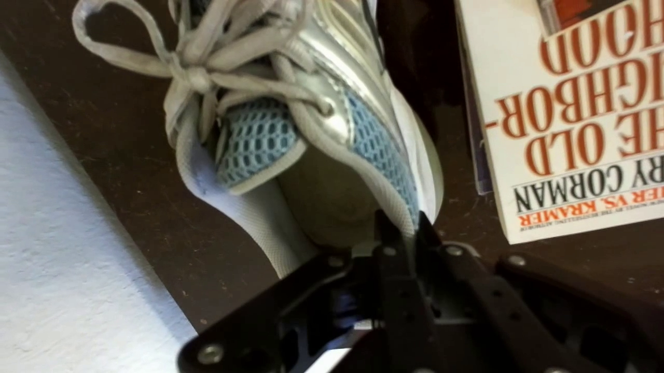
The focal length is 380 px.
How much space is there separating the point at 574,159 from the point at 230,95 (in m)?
0.170

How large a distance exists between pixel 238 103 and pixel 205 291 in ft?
0.988

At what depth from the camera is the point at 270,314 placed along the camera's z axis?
9.6 centimetres

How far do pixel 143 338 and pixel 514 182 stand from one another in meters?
0.384

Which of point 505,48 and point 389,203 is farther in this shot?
point 505,48

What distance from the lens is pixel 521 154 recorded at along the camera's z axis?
0.633ft

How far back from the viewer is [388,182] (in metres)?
0.133

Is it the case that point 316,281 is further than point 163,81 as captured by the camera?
No

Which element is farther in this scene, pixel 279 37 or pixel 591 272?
pixel 591 272

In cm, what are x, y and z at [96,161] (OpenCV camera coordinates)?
(-19.8, -2.3, 31.7)

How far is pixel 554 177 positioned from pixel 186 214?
0.898 ft

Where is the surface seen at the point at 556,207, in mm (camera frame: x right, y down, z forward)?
(118, 10, 203)

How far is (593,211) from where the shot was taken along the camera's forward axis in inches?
7.90

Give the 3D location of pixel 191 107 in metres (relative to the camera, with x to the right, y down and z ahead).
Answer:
(-0.043, -0.025, 0.115)

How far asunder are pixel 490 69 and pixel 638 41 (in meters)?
0.059

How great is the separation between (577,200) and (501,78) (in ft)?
0.258

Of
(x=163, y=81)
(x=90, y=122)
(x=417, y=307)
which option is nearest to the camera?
(x=417, y=307)

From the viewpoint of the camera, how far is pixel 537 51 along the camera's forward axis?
0.171 meters

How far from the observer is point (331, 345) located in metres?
0.117

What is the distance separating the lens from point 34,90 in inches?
11.78

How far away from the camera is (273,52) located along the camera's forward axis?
0.347 feet

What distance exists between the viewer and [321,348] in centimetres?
11.5

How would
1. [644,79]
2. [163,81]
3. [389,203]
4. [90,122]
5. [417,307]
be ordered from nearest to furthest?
[417,307] < [389,203] < [644,79] < [163,81] < [90,122]
